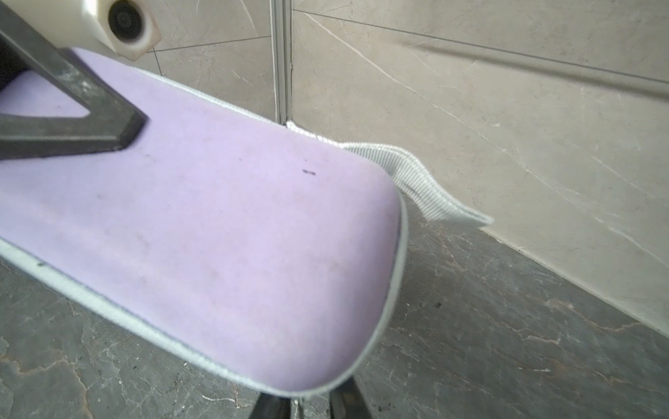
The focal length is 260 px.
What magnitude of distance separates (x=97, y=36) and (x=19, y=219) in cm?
11.9

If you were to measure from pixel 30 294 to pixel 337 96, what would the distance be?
575 millimetres

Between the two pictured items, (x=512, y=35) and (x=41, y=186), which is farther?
(x=512, y=35)

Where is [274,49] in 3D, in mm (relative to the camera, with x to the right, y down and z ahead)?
(-144, -349, 612)

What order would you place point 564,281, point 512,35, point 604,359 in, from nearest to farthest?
point 604,359
point 512,35
point 564,281

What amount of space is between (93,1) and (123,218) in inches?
5.17

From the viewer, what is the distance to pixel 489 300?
34.8 cm

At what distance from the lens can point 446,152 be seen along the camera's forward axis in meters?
0.455

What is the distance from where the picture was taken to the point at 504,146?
1.305ft

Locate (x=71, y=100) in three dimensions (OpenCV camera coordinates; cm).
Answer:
(-9.9, -3.8, 9.1)

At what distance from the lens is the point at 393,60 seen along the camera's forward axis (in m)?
0.463

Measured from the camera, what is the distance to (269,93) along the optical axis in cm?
66.5

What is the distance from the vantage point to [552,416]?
0.262 meters

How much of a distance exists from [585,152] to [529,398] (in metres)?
0.273

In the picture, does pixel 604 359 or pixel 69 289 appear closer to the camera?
pixel 69 289

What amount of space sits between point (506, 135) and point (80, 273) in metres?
0.464

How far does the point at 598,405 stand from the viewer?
0.901ft

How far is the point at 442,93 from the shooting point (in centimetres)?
42.8

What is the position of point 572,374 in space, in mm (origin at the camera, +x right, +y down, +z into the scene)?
(250, 163, 293)

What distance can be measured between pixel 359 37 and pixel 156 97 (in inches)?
18.84

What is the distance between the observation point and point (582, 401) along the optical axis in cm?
27.5

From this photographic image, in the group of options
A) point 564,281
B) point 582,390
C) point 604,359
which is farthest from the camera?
point 564,281
